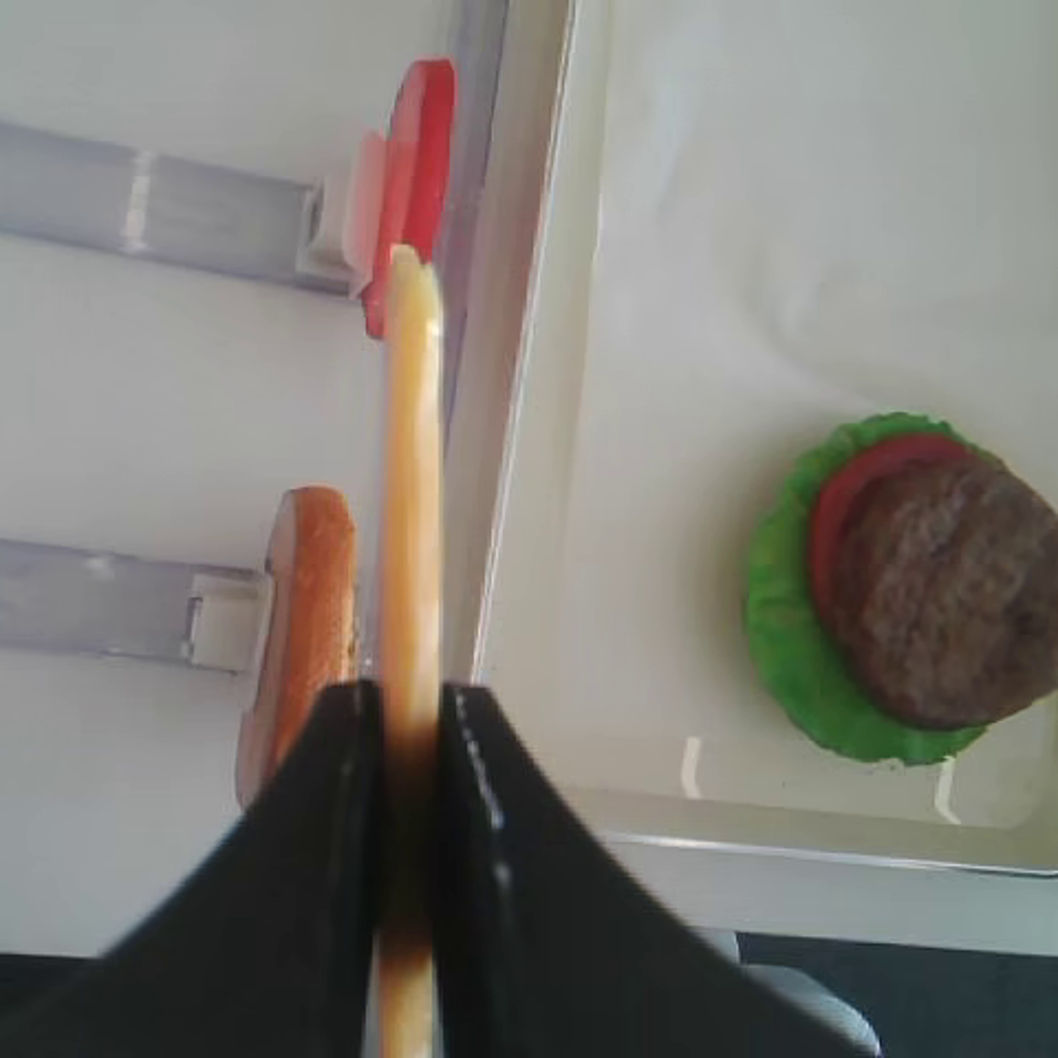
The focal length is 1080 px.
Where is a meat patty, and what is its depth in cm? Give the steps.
Position in the image: (953, 574)
Endpoints: (948, 463), (948, 728)
Span in the image = 728 - 463 = 265 px
Physical span ≈ 8.7 cm
Depth = focal length × physical span / span in the image = 1080 × 8.7 / 265 = 35.5 cm
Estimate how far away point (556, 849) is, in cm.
8.3
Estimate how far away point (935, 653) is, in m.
0.357
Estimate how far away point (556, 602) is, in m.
0.376
